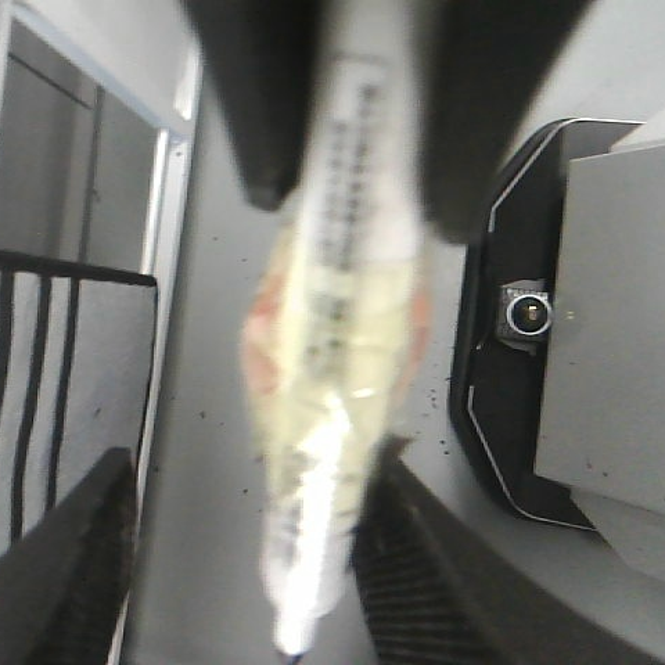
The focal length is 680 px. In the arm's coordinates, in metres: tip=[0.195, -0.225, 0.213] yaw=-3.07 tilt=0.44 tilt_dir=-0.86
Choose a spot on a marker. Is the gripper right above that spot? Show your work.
Marker: at (338, 348)
Spot straight below the gripper: (247, 497)
Gap right in the picture ≈ 0.018 m
Gap up in the picture ≈ 0.029 m
Picture right, in the arm's axes = (cos(yaw), sin(yaw)) = (cos(-3.07), sin(-3.07)) = (-0.997, -0.072)
Picture up, in the arm's axes = (-sin(yaw), cos(yaw)) = (0.072, -0.997)
Move = gap right · picture right + gap up · picture up = 0.018 · (-0.997, -0.072) + 0.029 · (0.072, -0.997) = (-0.016, -0.030) m
Goal = tip + move = (0.195, -0.225) + (-0.016, -0.030) = (0.179, -0.255) m
Distance to move = √((-0.016)² + (-0.030)²) = 0.034 m
Lined up (within 0.02 m)? 0.034 ≥ 0.02, so no
